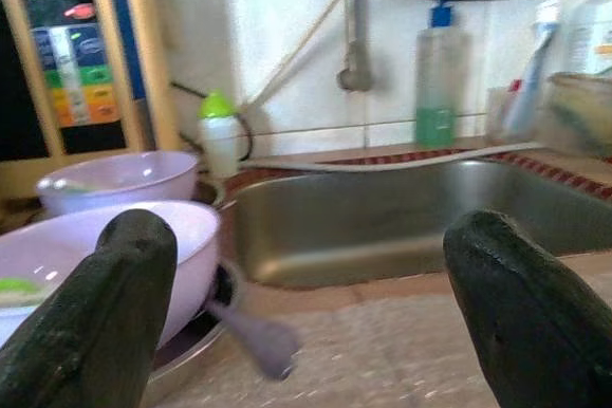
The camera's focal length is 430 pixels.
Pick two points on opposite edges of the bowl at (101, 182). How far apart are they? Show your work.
True size ≈ 13.1 cm
Edges: (37, 191), (196, 171)
Apparent size = sqrt((196 - 37)^2 + (191 - 171)^2) = 160 px
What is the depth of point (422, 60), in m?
0.614
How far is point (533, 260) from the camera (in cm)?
7.4
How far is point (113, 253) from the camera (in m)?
0.078
